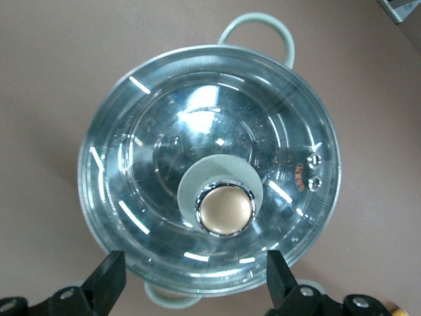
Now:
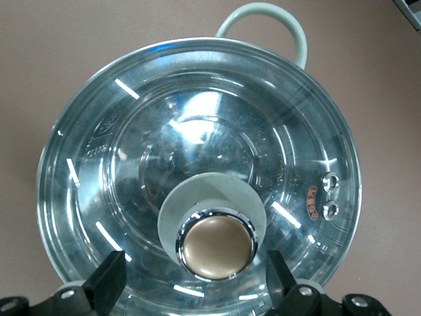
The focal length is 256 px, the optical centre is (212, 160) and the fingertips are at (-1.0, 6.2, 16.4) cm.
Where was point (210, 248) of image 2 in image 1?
[220, 211]
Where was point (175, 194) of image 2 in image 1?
[190, 172]
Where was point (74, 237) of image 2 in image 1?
[105, 211]
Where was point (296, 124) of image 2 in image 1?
[287, 112]
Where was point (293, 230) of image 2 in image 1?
[284, 199]
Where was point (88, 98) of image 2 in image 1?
[116, 97]
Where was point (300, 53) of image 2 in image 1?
[289, 55]
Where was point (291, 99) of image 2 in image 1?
[281, 92]
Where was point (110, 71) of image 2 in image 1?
[133, 75]
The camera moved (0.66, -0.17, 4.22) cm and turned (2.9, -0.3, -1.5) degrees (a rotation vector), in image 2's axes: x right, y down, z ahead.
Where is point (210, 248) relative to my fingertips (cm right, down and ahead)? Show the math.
Match in image 1: (220, 211)
Lens distortion: small
Without the rotation = (220, 211) rotated by (-2.9, 0.3, 1.5) degrees = (220, 225)
Shift in y = 225 − 248 = -23 px
Pixels from centre = 225 − 160 = 65 px
Depth = (focal length × move down − pixels from centre × move ahead) / shift = (256 × (-0.17) − 65 × 4.22) / (-23) = (-43.52 − 274.3) / (-23) = -317.82 / (-23) = 13.8 cm
Right of the camera = (x − centre x) × depth / focal length = (210 − 212) × 13.8 / 256 = -0.1 cm
Down from the camera = (y − centre y) × depth / focal length = (248 − 160) × 13.8 / 256 = 4.7 cm
Offset = (right, down, depth) − fingertips = (-0.1, 4.7, 13.8) − (-1.0, 6.2, 16.4) = (0.9, -1.5, -2.6) cm
Is that point where the fingertips would close? maybe
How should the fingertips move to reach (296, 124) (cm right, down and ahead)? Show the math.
Match in image 1: (287, 112)
Lens distortion: small
Without the rotation = (287, 112) rotated by (-2.9, 0.3, 1.5) degrees = (289, 127)
Shift in x = 289 − 296 = -7 px, too small to triangulate
Depth ≈ 20.1 cm
Right of the camera = (x − centre x) × depth / focal length = (296 − 212) × 20.1 / 256 = 6.6 cm
Down from the camera = (y − centre y) × depth / focal length = (124 − 160) × 20.1 / 256 = -2.8 cm
Offset = (right, down, depth) − fingertips = (6.6, -2.8, 20.1) − (-1.0, 6.2, 16.4) = (7.6, -9.0, 3.7) cm
Is that point where the fingertips would close? no
